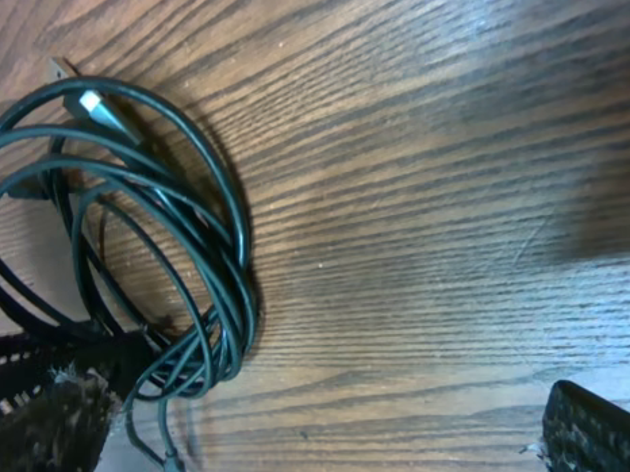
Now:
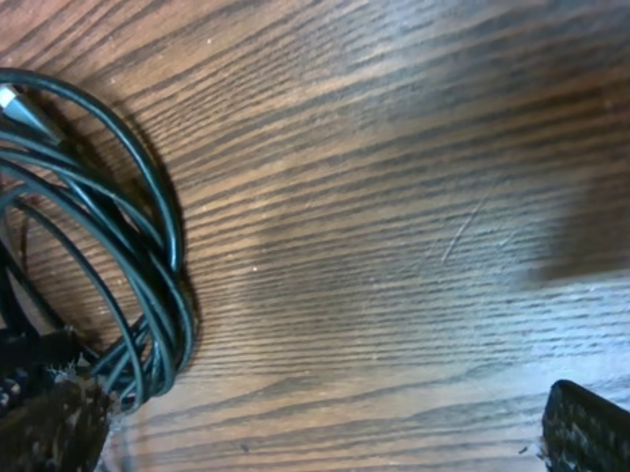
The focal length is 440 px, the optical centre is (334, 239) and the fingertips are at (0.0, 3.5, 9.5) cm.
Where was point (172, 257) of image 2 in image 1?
[239, 252]
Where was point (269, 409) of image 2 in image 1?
[330, 399]
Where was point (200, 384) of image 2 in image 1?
[264, 373]
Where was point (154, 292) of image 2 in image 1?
[224, 285]
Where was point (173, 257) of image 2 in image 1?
[241, 252]
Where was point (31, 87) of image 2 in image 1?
[112, 92]
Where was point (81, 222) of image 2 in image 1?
[157, 217]
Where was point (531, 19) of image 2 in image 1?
[621, 16]
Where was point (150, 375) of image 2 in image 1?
[218, 360]
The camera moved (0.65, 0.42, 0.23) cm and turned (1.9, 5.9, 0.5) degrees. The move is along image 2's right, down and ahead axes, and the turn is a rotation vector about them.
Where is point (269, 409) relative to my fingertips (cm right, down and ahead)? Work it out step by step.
In image 1: (330, 399)
Lens distortion: small
With the camera's turn undone = (330, 399) rotated by (-1.9, -5.9, -0.5) degrees = (286, 417)
Shift in x = 286 - 269 = 17 px
Pixels from centre = 286 - 334 = -48 px
Depth = (focal length · move right - pixels from centre · move ahead) / shift = (440 · 0.65 - (-48) · 0.23) / 17 = (286 - (-11.04)) / 17 = 297.04 / 17 = 17.5 cm
Right of the camera = (x - centre x) · depth / focal length = (269 - 334) · 17.5 / 440 = -2.6 cm
Down from the camera = (y - centre y) · depth / focal length = (409 - 239) · 17.5 / 440 = 6.8 cm
From the fingertips = (right, down, depth) - fingertips = (-2.6, 6.8, 17.5) - (0.0, 3.5, 9.5) = (-2.6, 3.3, 8.0) cm
Between the fingers? no
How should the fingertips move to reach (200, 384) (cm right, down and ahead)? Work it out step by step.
In image 1: (264, 373)
Lens distortion: small
With the camera's turn undone = (264, 373) rotated by (-1.9, -5.9, -0.5) degrees = (217, 393)
Shift in x = 217 - 200 = 17 px
Pixels from centre = 217 - 334 = -117 px
Depth = (focal length · move right - pixels from centre · move ahead) / shift = (440 · 0.65 - (-117) · 0.23) / 17 = (286 - (-26.91)) / 17 = 312.91 / 17 = 18.4 cm
Right of the camera = (x - centre x) · depth / focal length = (200 - 334) · 18.4 / 440 = -5.6 cm
Down from the camera = (y - centre y) · depth / focal length = (384 - 239) · 18.4 / 440 = 6.1 cm
From the fingertips = (right, down, depth) - fingertips = (-5.6, 6.1, 18.4) - (0.0, 3.5, 9.5) = (-5.6, 2.6, 8.9) cm
Between the fingers? no
